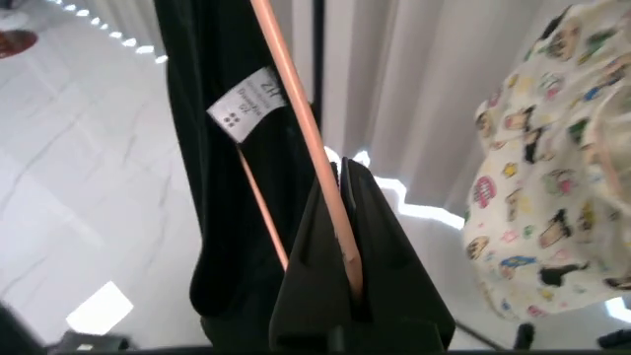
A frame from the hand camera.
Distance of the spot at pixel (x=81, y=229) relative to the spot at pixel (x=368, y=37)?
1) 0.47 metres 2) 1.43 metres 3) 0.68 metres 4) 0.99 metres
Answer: 2) 1.43 metres
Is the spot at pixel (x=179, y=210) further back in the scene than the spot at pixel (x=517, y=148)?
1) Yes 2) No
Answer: 1) Yes
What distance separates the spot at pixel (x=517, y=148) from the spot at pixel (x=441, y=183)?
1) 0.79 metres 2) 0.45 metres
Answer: 1) 0.79 metres
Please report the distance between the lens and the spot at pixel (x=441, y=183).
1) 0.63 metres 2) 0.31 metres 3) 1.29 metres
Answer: 3) 1.29 metres
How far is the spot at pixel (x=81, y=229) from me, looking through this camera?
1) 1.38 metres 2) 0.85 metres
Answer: 1) 1.38 metres
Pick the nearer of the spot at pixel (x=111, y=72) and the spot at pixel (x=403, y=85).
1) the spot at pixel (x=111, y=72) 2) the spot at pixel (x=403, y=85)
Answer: 2) the spot at pixel (x=403, y=85)
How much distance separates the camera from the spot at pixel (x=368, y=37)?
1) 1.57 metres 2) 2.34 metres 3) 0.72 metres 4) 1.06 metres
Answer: 4) 1.06 metres
